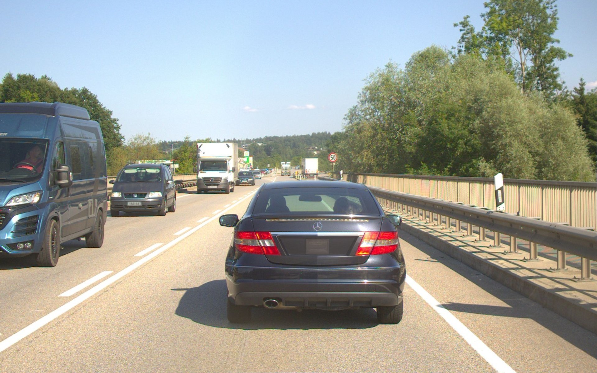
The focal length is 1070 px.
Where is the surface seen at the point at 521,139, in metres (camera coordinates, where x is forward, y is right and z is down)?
(55.67, 11.78, -2.26)

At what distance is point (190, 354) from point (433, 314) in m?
3.32

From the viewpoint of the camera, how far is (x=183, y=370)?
7990mm

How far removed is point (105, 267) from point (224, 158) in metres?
51.2

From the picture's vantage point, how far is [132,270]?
15.7 metres

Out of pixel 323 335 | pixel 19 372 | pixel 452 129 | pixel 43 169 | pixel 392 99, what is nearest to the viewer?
pixel 19 372

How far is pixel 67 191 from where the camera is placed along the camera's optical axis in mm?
16794

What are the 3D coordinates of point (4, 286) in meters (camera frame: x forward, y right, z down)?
(13.68, -3.75, 1.32)

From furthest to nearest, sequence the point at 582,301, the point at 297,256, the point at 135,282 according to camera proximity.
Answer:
the point at 135,282, the point at 582,301, the point at 297,256

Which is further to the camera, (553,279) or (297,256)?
(553,279)

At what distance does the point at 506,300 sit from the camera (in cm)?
1227

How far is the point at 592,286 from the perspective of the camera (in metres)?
11.9

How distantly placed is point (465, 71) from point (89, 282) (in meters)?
53.7

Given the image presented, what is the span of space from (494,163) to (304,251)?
47.6m

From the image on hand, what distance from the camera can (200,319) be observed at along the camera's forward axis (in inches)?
424

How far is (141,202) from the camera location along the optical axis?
3371cm

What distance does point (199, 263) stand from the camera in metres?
16.9

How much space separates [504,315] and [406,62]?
192 ft

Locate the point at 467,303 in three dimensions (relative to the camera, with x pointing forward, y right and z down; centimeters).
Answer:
(1196, 192, 135)

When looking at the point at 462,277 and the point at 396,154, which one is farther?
the point at 396,154

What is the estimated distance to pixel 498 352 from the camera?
8.91 m

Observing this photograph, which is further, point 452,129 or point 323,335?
point 452,129

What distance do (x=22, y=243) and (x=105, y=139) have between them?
488cm
